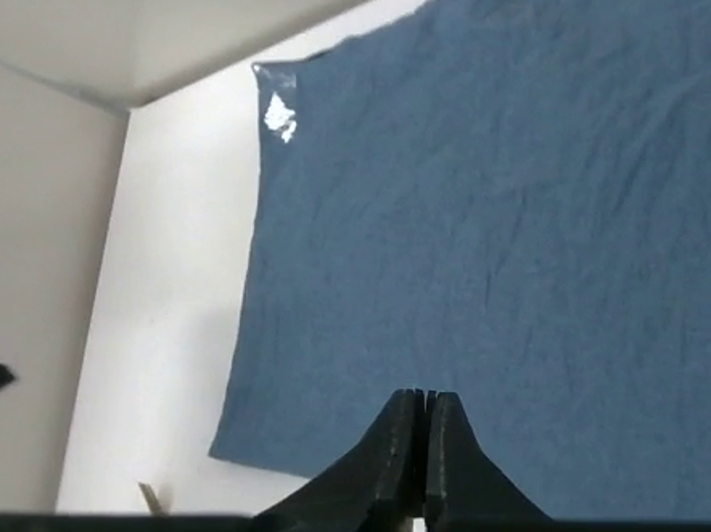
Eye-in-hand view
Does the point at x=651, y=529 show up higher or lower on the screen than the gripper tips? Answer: Lower
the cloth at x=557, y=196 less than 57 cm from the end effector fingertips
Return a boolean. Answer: True
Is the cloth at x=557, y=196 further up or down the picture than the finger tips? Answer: Up
